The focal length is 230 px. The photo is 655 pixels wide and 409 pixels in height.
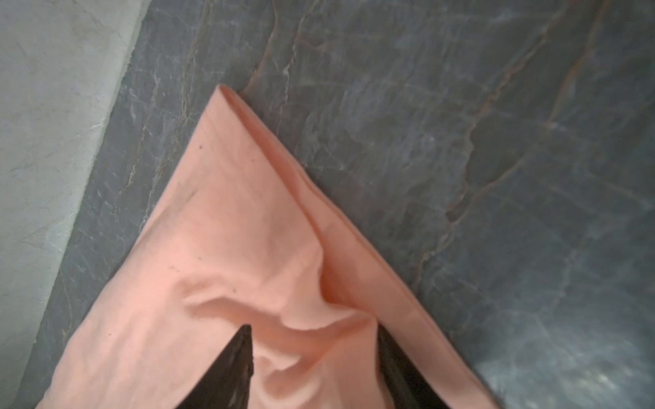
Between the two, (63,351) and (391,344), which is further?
(63,351)

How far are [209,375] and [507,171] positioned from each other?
0.356 ft

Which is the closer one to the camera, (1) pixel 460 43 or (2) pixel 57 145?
(1) pixel 460 43

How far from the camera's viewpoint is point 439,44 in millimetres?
77

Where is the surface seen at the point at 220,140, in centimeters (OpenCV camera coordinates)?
(-4.8, -3.2, 12.0)

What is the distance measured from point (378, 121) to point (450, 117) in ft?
0.079

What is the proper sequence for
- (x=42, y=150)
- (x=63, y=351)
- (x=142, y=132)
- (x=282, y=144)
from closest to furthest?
(x=282, y=144), (x=142, y=132), (x=42, y=150), (x=63, y=351)

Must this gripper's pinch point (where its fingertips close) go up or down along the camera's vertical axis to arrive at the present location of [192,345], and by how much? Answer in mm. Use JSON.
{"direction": "down", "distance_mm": 31}

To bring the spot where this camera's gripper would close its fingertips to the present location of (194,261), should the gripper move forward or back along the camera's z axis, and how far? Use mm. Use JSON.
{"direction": "forward", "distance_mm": 40}

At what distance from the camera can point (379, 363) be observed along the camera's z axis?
0.083 metres

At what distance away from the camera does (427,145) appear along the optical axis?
0.267 feet

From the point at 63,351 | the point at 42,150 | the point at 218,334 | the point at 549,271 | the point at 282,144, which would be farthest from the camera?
the point at 63,351

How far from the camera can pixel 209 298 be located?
0.433 feet

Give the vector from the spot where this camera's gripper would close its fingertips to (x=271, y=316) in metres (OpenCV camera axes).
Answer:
(-0.019, 0.000, 0.017)

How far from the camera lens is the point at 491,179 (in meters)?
0.075

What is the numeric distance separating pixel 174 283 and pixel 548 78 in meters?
0.192

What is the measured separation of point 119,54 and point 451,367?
27.2cm

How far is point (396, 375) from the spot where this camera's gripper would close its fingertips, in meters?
0.037

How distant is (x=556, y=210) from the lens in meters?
0.069

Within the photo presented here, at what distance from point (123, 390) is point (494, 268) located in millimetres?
274

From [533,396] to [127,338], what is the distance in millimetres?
245

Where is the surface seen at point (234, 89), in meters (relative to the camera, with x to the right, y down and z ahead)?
(-0.039, -0.054, 0.115)

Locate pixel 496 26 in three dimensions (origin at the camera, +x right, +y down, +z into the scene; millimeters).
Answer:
(56, -51, 70)

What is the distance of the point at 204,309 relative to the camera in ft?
0.441

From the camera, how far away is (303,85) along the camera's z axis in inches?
3.90

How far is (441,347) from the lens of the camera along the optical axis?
0.086 m

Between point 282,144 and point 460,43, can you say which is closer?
point 460,43
